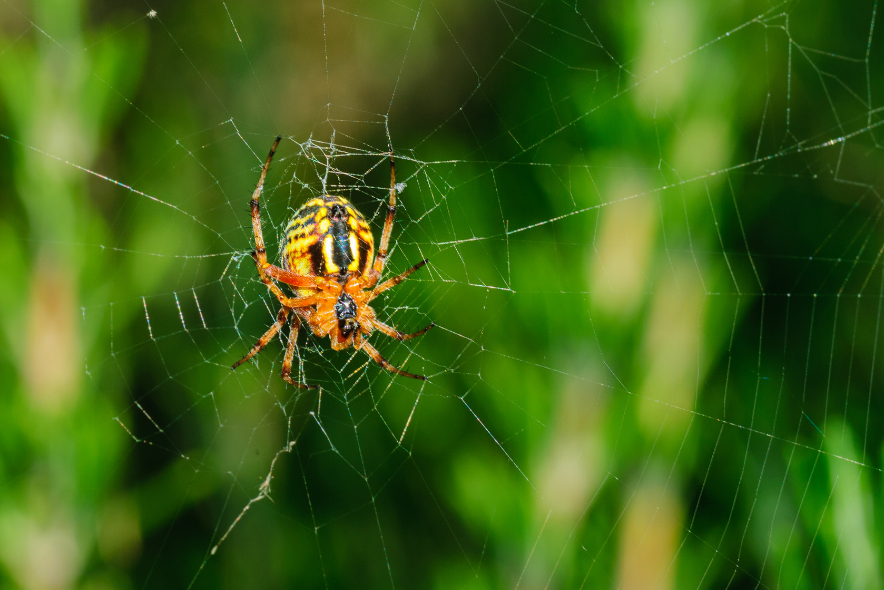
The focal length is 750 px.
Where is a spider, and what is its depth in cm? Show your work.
Pixel: (330, 276)
Endpoints: (280, 137), (316, 386)
Size in pixels = sqrt((316 - 280)**2 + (386 - 137)**2) = 252 px
Physical size ~ 2.3 cm
Distance from the camera = focal length * physical size / size in pixels = 750 * 2.3 / 252 = 6.8 cm
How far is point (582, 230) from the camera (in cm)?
4.4
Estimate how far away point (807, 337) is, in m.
0.053
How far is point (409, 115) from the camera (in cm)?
7.2
